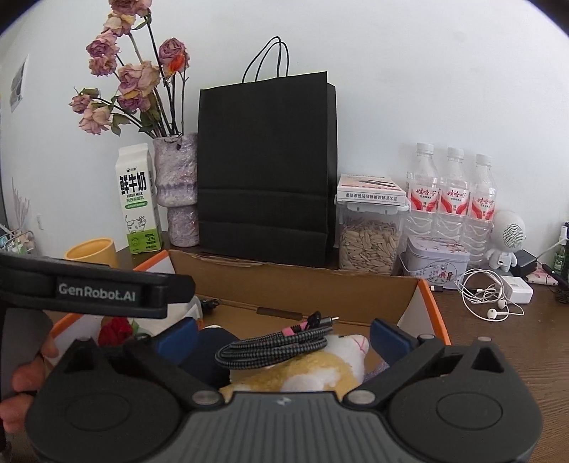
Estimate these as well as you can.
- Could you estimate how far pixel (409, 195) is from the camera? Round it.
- Maybe 42 centimeters.
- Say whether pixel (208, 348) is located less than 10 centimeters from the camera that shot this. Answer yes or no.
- No
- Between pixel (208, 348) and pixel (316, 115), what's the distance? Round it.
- roughly 35 centimeters
